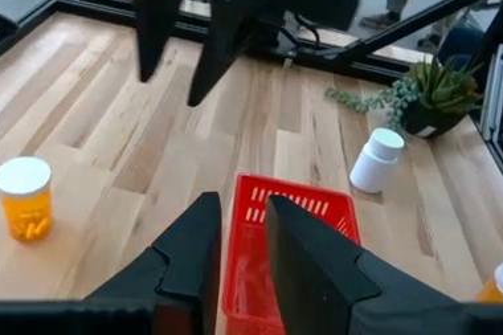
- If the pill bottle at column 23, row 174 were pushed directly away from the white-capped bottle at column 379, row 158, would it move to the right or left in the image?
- Left
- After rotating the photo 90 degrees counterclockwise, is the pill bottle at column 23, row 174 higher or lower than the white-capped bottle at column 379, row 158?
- Lower
